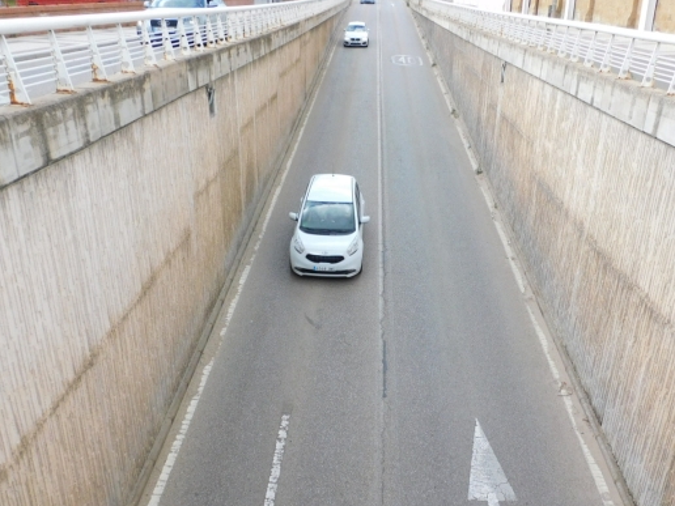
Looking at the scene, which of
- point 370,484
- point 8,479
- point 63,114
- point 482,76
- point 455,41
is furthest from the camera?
point 455,41

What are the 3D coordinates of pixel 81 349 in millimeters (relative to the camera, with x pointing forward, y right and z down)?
(7686, -3076, 1175)

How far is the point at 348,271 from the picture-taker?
52.2ft

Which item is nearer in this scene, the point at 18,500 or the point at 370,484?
the point at 18,500

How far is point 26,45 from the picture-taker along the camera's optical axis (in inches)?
605

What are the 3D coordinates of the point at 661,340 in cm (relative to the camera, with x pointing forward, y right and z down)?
(841, 446, 121)

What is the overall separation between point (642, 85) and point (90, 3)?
20.1m

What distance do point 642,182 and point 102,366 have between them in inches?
327

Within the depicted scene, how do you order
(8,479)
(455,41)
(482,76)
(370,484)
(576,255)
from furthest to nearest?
1. (455,41)
2. (482,76)
3. (576,255)
4. (370,484)
5. (8,479)

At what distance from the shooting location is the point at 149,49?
10.8m

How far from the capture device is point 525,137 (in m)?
18.0

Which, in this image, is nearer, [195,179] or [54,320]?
[54,320]

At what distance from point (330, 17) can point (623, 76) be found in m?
41.3

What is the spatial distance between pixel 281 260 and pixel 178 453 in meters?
7.64

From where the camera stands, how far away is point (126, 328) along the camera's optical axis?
9152 millimetres

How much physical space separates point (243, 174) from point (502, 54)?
9.87m

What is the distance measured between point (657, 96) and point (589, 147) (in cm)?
305

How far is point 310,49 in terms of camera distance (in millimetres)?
35106

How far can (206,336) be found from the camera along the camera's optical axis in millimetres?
13499

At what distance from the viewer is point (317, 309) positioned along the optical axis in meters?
14.8

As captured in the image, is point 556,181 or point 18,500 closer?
point 18,500

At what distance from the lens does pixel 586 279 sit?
1174 centimetres

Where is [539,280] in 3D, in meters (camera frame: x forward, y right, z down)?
(15.27, 4.99, 0.68)
